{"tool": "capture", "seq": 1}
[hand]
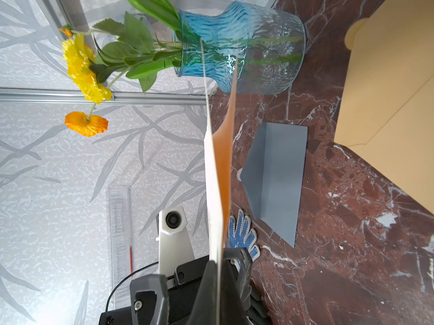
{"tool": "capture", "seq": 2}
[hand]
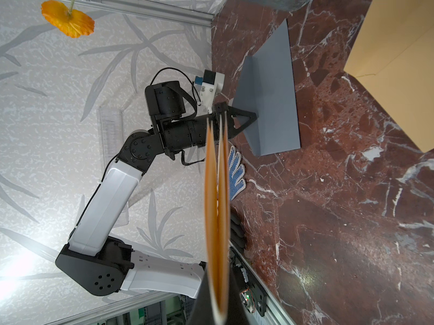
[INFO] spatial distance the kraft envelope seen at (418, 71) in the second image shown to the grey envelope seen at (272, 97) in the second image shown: 220 mm
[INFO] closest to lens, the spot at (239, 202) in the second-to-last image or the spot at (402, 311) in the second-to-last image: the spot at (402, 311) in the second-to-last image
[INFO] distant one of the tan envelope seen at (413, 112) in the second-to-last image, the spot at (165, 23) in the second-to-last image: the spot at (165, 23) in the second-to-last image
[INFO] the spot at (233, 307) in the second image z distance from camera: 63 mm
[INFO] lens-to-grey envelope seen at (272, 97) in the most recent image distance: 379 mm
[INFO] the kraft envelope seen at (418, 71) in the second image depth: 180 mm
